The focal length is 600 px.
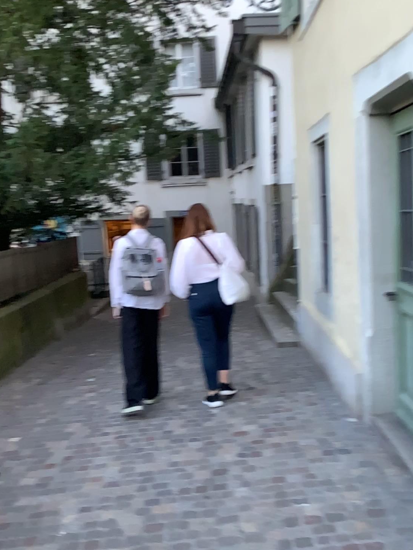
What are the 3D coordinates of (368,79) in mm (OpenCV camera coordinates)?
(963, -1166, 3542)

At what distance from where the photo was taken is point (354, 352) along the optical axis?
14.5 ft

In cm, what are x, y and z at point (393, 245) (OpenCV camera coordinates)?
(120, -19, 381)

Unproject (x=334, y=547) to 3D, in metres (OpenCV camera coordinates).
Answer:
(0.56, 1.20, 2.60)

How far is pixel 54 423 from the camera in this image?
486 centimetres

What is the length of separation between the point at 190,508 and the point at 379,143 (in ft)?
7.93

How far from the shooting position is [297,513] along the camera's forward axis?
9.70 ft

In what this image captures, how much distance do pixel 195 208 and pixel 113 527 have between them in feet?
8.67

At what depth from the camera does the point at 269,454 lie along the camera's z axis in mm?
3788

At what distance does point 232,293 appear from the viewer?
4.82 m

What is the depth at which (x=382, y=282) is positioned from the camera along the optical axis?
387 cm

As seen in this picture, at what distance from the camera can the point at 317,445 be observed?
151 inches

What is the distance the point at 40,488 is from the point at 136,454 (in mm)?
663

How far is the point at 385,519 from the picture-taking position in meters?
2.80

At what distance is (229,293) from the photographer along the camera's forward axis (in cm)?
481
